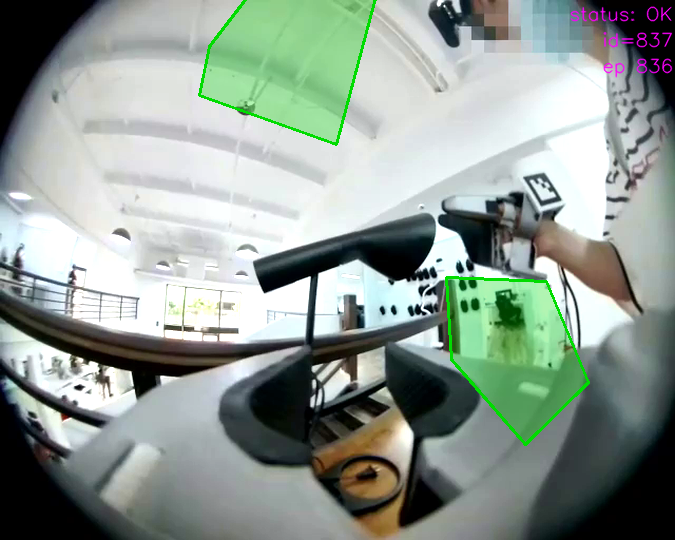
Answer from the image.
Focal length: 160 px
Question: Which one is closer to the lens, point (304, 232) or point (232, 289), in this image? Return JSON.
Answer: {"result": "point (304, 232)"}

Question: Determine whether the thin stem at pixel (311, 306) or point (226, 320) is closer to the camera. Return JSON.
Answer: {"result": "thin stem at pixel (311, 306)"}

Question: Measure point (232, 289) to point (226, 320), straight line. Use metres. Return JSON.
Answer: {"result_m": 1.33}

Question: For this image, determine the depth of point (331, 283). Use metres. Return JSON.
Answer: {"result_m": 3.53}

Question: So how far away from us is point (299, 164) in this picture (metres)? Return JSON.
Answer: {"result_m": 2.88}

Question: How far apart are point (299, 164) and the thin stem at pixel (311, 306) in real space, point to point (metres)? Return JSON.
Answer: {"result_m": 3.57}

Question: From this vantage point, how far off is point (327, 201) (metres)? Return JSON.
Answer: {"result_m": 3.22}

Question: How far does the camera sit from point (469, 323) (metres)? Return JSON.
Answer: {"result_m": 2.55}

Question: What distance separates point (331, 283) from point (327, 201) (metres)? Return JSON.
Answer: {"result_m": 1.77}

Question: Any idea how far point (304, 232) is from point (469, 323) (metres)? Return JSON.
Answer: {"result_m": 4.29}

